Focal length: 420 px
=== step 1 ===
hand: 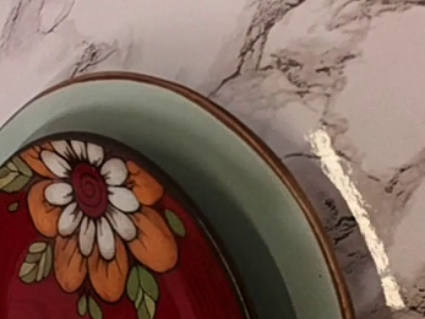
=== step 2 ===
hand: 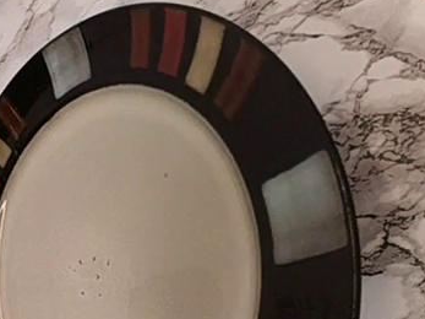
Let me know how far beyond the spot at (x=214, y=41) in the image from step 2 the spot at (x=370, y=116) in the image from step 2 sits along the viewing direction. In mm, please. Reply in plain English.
The depth of the spot at (x=370, y=116) in the image from step 2 minus the depth of the spot at (x=214, y=41) in the image from step 2 comes out to 30mm.
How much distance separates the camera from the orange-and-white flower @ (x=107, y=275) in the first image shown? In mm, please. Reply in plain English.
From the lens, the orange-and-white flower @ (x=107, y=275) in the first image shown is about 134mm away.
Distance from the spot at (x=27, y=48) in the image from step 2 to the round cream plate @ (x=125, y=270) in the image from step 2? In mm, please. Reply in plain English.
The round cream plate @ (x=125, y=270) in the image from step 2 and the spot at (x=27, y=48) in the image from step 2 sit about 197mm from each other.
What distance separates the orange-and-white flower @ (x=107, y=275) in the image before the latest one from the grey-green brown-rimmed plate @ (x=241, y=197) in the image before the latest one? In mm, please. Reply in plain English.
The distance of the orange-and-white flower @ (x=107, y=275) in the image before the latest one from the grey-green brown-rimmed plate @ (x=241, y=197) in the image before the latest one is about 59mm.
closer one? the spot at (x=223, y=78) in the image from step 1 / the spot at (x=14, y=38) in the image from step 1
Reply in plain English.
Looking at the spot at (x=223, y=78) in the image from step 1 and the spot at (x=14, y=38) in the image from step 1, what sits nearer the lens is the spot at (x=223, y=78) in the image from step 1.
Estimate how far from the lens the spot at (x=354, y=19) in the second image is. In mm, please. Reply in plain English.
The distance from the camera to the spot at (x=354, y=19) in the second image is 191mm.
